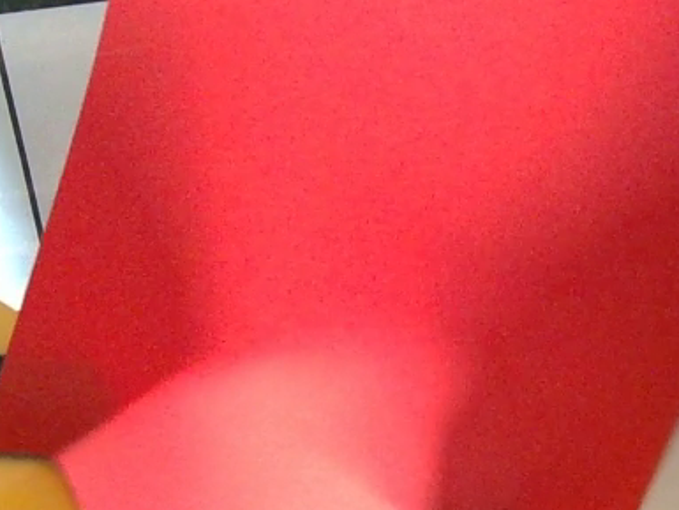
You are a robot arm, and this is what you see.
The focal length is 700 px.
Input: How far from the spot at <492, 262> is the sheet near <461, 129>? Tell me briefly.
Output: I get 1.5 centimeters.
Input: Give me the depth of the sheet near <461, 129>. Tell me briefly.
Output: 7.5 centimeters or so.
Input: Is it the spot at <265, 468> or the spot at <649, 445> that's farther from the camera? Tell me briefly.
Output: I think the spot at <265, 468>.
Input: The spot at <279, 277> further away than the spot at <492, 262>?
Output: Yes
